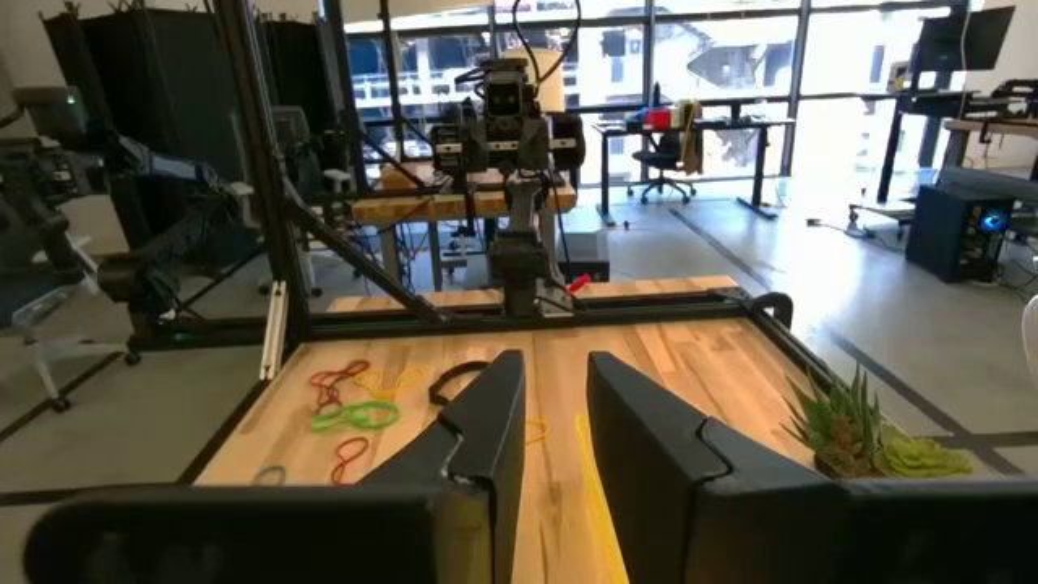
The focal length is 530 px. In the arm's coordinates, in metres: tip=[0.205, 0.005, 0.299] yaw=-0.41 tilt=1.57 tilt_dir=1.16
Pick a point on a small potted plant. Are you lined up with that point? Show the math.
Small potted plant: at (863, 448)
Going straight down, the gripper lands: below the image
Gap right in the image ≈ 0.248 m
Gap up in the image ≈ 0.253 m
Image right, in the arm's axes = (cos(yaw), sin(yaw)) = (cos(-0.41), sin(-0.41)) = (0.917, -0.399)
Image up, in the arm's axes = (-sin(yaw), cos(yaw)) = (0.399, 0.917)
Move = gap right × image right + gap up × image up = 0.248 × (0.917, -0.399) + 0.253 × (0.399, 0.917) = (0.328, 0.133) m
New position = tip + move = (0.205, 0.005) + (0.328, 0.133) = (0.533, 0.138) m
Distance to move = √(0.328² + 0.133²) = 0.354 m
Lined up (within 0.02 m)? 0.354 ≥ 0.02, so no
